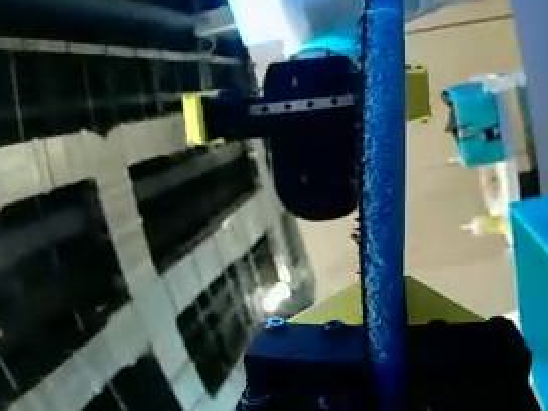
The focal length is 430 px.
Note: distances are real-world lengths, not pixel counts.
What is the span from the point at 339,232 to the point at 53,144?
9.881 ft

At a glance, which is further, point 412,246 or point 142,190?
point 142,190

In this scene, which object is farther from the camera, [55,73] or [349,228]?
[55,73]

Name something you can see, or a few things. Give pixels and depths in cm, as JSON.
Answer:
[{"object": "insole", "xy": [381, 127], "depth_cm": 7.3}]

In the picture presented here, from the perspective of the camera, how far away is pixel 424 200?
2.478 m

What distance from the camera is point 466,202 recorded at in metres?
2.393

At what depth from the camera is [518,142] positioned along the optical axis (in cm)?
152.1

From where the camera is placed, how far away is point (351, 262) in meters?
2.825

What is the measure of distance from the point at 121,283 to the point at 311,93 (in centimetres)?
470.0

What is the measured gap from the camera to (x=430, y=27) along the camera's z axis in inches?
78.96

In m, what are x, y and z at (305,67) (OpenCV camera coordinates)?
(0.020, -0.093, 0.280)

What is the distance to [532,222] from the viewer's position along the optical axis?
0.487 m

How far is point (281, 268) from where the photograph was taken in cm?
726.2

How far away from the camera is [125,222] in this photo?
4703 mm

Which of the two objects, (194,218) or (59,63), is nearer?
(59,63)

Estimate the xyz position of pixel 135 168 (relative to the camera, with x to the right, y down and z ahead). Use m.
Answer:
(-1.662, -0.369, 4.917)

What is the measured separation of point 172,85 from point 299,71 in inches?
221.16

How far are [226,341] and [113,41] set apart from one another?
4184mm
